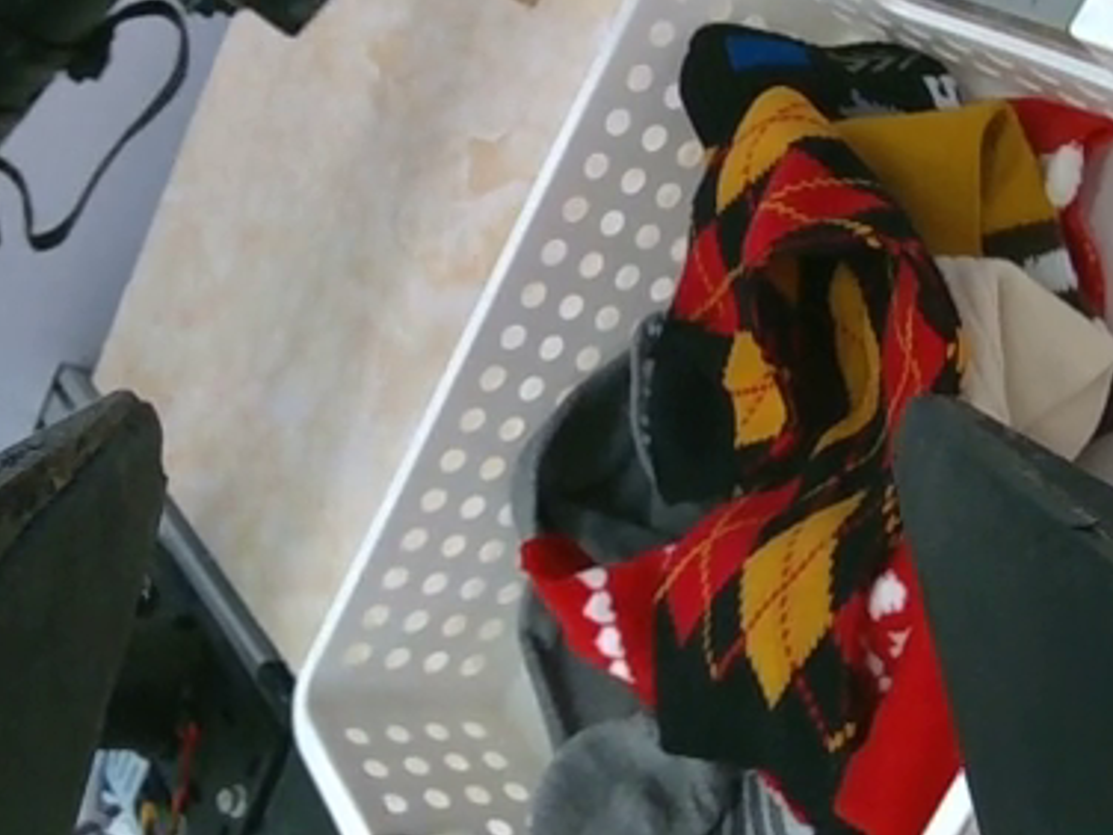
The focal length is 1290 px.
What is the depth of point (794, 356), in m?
0.329
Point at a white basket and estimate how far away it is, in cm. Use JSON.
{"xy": [442, 726], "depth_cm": 42.7}
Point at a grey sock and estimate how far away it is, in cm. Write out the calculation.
Position in the image: (634, 800)
Edges: (537, 795), (735, 795)
Apparent size = 735 − 537 = 198 px
Real size ≈ 5.5 cm
Depth = focal length × real size ÷ apparent size = 1290 × 5.5 ÷ 198 = 35.8 cm
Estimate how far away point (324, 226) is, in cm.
64.9
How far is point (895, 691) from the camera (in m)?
0.263
